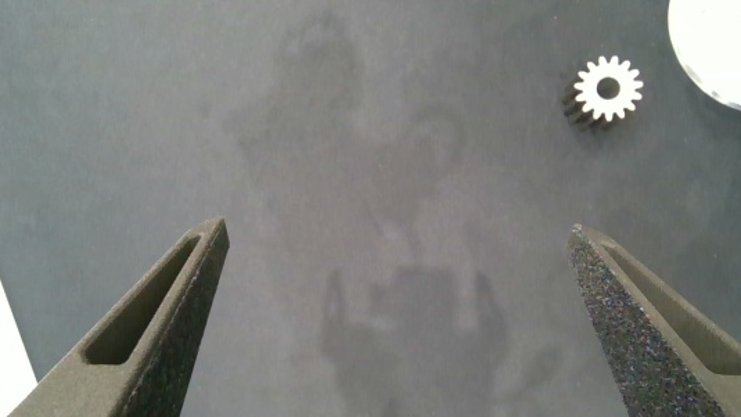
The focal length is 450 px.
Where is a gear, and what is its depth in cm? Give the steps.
Pixel: (604, 94)
Edges: (599, 57), (605, 123)
Size in pixels = √((605 − 599)² + (123 − 57)²) = 66 px
Real size ≈ 4.3 cm
Distance = focal length × real size / size in pixels = 450 × 4.3 / 66 = 29.3 cm
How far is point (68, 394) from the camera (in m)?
0.07
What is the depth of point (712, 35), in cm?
29.9
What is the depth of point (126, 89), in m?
0.34
